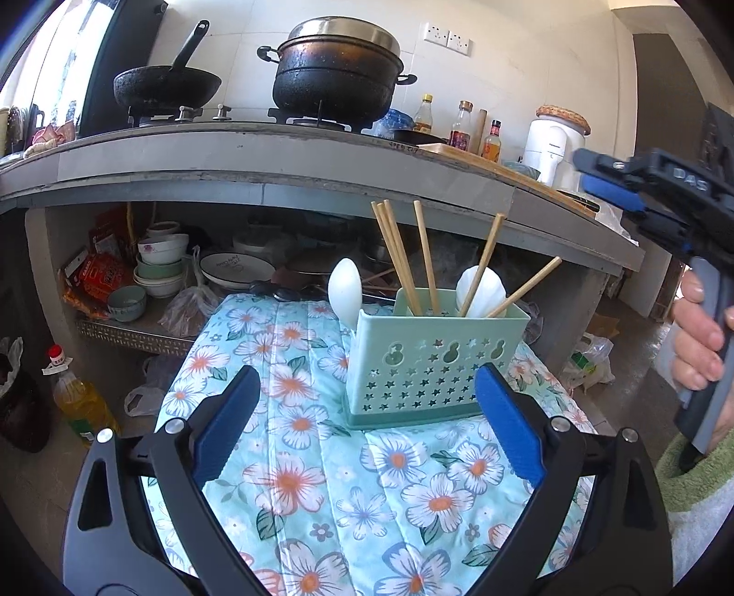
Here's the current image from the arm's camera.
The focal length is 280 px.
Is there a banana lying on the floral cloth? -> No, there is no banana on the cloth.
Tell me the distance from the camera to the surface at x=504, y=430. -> Looks like 3 inches.
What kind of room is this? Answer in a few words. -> A home kitchen
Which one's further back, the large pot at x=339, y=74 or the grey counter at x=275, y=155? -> That's the large pot.
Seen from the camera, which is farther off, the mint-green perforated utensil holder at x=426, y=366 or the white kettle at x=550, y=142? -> The more distant is the white kettle.
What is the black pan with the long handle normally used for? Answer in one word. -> Frying
